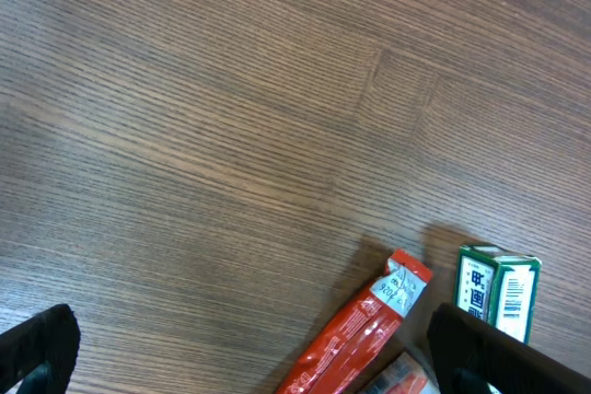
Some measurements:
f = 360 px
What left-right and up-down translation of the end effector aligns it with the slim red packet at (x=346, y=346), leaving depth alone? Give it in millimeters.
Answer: Right by 51 millimetres / down by 89 millimetres.
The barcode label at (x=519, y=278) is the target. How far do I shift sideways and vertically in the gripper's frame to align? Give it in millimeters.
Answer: Right by 139 millimetres / down by 48 millimetres.
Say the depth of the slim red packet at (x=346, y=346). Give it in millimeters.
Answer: 198 millimetres.
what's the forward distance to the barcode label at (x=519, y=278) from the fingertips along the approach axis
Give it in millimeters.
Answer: 78 millimetres.
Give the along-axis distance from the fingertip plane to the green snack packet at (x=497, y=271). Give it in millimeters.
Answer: 79 millimetres.
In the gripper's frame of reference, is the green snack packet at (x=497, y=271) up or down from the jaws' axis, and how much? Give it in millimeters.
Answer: Down by 45 millimetres.
